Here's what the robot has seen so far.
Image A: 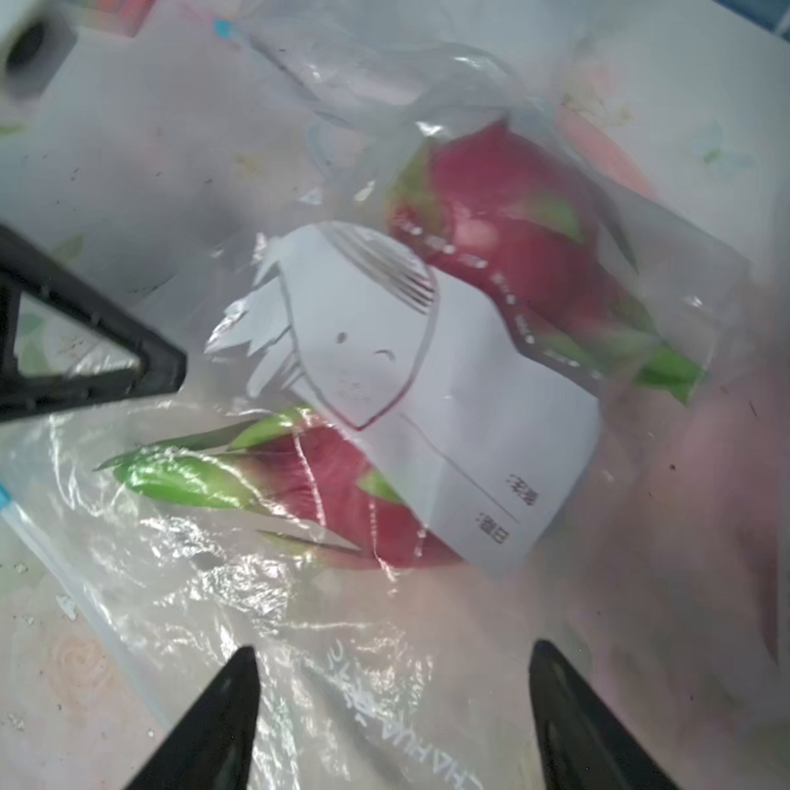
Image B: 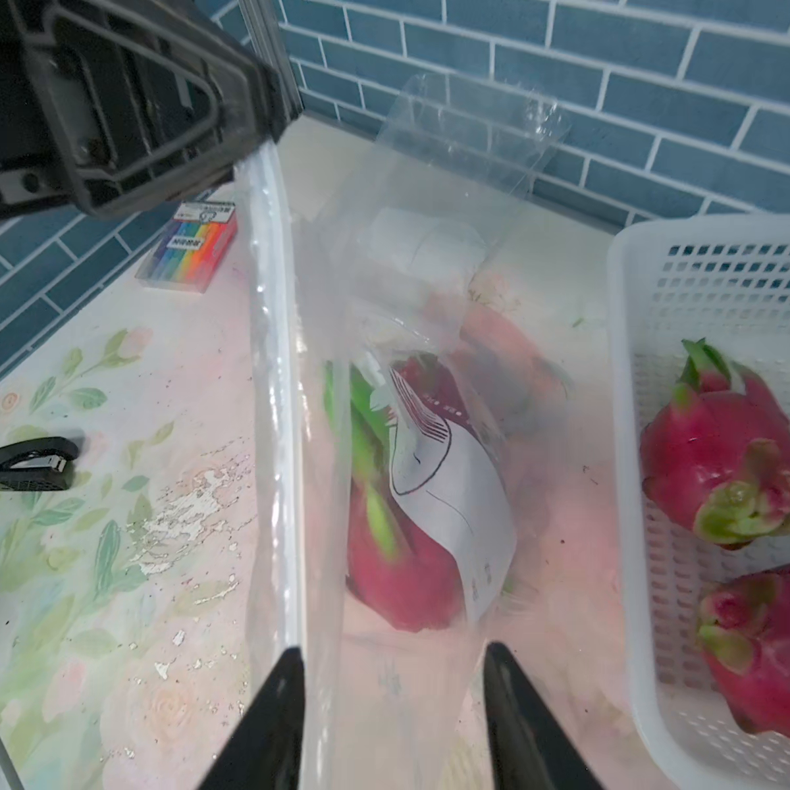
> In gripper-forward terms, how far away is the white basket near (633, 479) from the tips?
roughly 16 cm
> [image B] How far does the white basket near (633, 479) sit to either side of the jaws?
right by 15 cm
